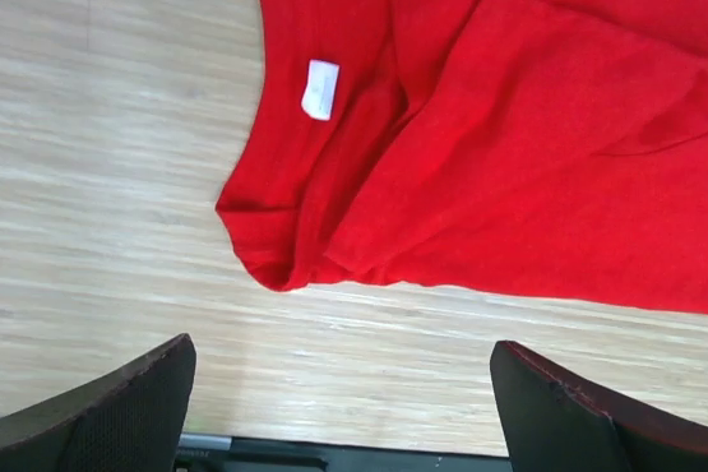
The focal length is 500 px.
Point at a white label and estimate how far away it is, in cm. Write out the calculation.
Pixel: (319, 95)
Opposite edges: (314, 117), (325, 61)
Apparent size = sqrt((325 - 314)^2 + (117 - 61)^2) = 57 px
True size ≈ 2.7 cm
Distance from the camera = focal length * true size / apparent size = 500 * 2.7 / 57 = 23.7 cm
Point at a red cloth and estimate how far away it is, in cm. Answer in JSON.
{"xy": [533, 135], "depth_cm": 27.4}
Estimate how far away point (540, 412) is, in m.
0.112
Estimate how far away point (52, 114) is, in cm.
24.6
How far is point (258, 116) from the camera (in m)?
0.254
